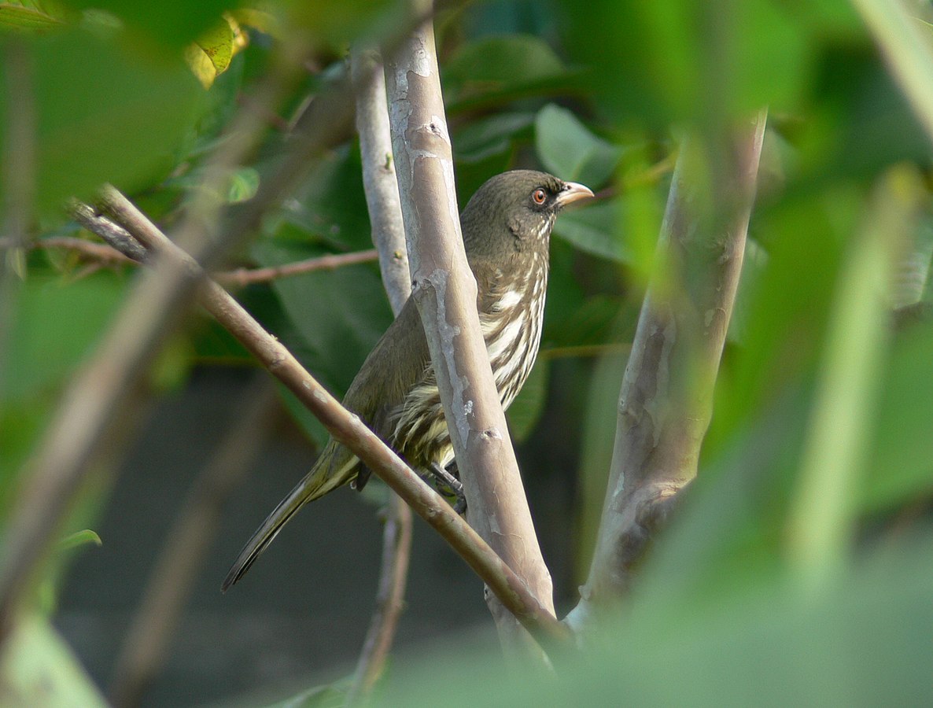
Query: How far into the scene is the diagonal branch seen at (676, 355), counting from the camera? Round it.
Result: 24 inches.
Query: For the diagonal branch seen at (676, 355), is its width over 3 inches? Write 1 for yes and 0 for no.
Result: 0
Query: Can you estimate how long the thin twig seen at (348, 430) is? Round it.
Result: 9 inches.
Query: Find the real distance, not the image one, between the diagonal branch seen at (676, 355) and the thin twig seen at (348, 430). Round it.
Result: 6 inches.
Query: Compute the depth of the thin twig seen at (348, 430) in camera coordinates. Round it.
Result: 22 inches.
